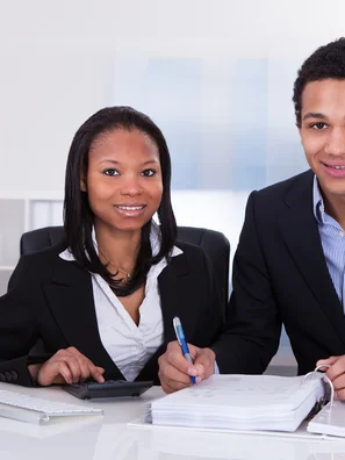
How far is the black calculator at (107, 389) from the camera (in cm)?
241.9
